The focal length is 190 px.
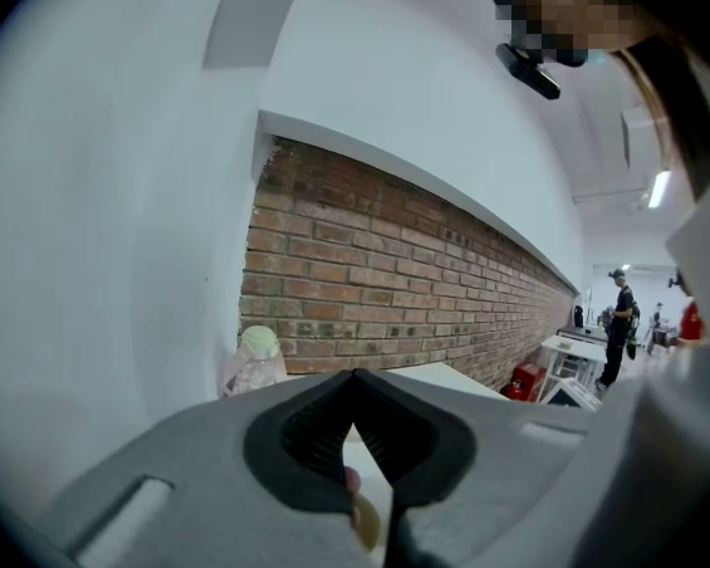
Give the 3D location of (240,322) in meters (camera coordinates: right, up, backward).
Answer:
(-0.308, -0.105, -0.462)

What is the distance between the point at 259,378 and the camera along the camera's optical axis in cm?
34.5

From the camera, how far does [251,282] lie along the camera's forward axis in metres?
0.466

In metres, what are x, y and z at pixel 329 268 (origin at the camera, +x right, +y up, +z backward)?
(-0.074, 0.046, -0.550)

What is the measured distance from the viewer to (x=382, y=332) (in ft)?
2.119

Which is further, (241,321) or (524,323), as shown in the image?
(524,323)

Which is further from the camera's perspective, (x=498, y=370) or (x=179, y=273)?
(x=498, y=370)

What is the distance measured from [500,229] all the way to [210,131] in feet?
3.659

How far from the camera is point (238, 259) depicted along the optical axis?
1.404 feet

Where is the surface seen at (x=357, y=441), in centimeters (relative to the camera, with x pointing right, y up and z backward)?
(0.6, -31.7, -31.8)

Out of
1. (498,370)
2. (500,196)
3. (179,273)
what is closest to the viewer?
(179,273)

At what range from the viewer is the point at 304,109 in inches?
12.72

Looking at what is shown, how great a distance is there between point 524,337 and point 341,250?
170.7 centimetres

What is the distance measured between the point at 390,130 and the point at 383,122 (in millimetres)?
26

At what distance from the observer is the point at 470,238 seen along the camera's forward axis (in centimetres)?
80.3

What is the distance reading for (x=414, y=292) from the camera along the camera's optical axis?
2.251ft

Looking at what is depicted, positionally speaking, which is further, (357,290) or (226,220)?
(357,290)

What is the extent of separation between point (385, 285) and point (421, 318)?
221 mm

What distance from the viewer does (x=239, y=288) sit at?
0.450 meters

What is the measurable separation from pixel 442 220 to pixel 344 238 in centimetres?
44.1

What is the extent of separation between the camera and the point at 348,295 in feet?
1.909

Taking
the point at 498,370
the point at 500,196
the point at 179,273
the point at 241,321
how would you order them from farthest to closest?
the point at 498,370 > the point at 500,196 > the point at 241,321 > the point at 179,273

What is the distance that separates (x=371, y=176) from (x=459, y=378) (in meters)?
0.806
